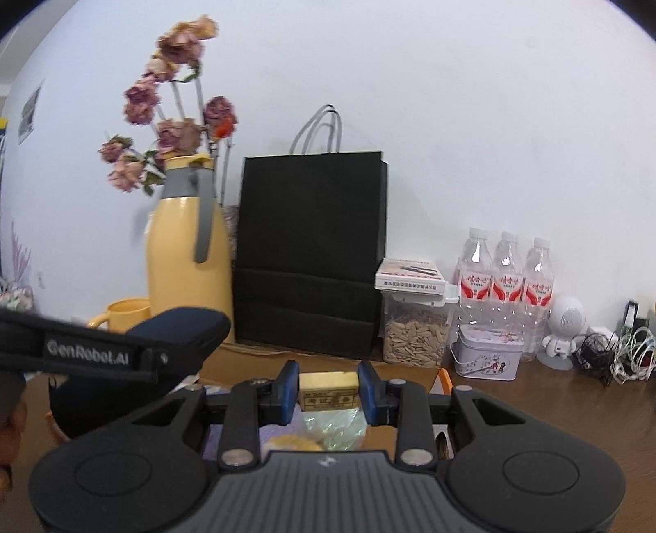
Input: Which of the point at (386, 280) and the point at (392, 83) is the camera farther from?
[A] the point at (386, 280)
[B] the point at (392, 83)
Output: [B]
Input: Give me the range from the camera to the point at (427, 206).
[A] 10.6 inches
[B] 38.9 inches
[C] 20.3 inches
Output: [C]
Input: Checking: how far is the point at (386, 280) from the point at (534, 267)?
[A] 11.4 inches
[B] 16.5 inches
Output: [A]
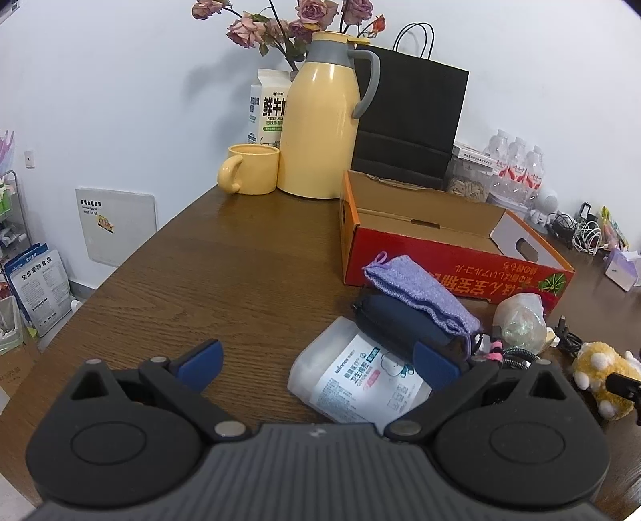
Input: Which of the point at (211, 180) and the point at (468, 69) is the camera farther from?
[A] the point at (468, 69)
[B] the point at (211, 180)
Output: [B]
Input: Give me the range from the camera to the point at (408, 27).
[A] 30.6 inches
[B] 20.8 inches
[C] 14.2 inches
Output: [B]
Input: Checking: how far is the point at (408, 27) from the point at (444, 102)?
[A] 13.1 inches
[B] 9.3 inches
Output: [B]
